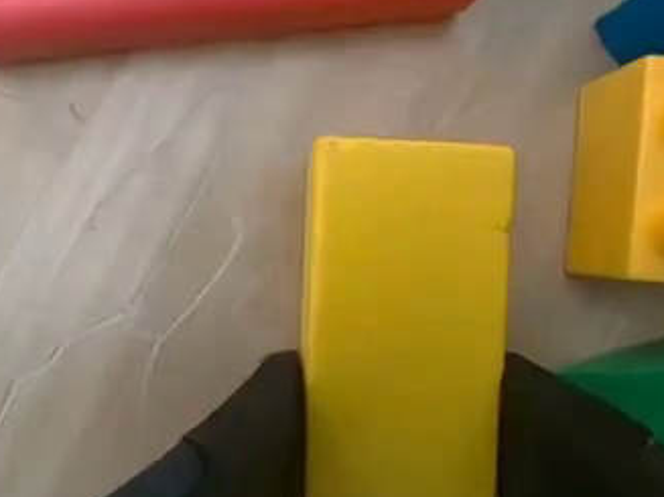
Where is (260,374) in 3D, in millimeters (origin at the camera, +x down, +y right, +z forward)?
(19, -11, 96)

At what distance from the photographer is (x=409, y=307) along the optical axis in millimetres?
94

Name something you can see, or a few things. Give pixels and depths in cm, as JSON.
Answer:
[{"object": "long yellow block", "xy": [403, 315], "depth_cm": 9.4}]

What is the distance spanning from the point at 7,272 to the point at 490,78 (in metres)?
0.084

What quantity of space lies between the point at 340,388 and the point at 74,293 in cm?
4.6

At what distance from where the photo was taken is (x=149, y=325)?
10.6 centimetres

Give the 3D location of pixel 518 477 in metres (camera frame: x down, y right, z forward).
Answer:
(0.030, 0.024, 0.084)

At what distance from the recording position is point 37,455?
0.105 metres

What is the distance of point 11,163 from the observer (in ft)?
0.339

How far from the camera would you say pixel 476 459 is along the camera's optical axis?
0.095 meters

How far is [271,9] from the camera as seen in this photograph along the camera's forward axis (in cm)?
9.7

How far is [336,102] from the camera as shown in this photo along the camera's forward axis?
0.352 ft

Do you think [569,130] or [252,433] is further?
[569,130]

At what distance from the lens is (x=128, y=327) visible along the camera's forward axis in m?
0.106

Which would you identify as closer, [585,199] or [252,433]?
[252,433]

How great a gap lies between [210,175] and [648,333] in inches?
3.11

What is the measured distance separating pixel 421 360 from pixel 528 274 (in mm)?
29
